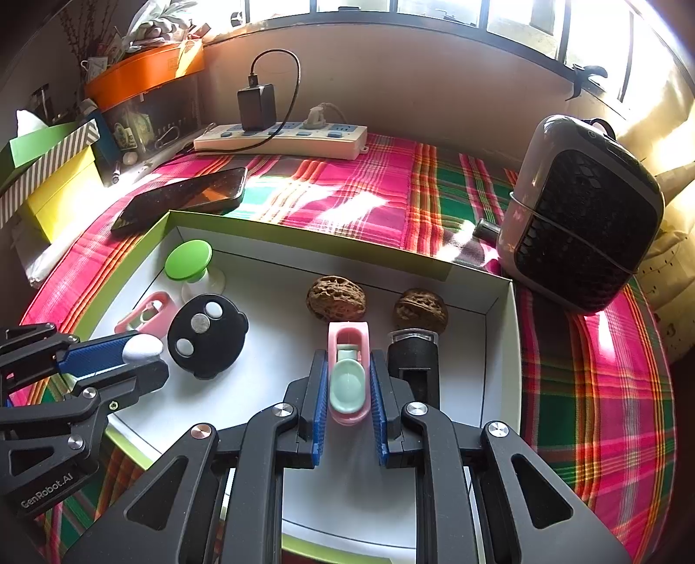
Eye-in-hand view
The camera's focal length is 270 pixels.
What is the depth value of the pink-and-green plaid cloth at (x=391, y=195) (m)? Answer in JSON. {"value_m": 0.246}
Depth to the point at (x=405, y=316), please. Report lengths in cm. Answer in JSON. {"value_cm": 13.3}
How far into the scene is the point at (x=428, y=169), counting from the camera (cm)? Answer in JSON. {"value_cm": 29.4}
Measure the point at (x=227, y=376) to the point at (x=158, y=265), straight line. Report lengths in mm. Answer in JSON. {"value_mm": 111}
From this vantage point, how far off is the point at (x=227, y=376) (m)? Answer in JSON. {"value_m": 0.130}
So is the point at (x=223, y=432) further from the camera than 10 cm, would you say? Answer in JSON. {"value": false}
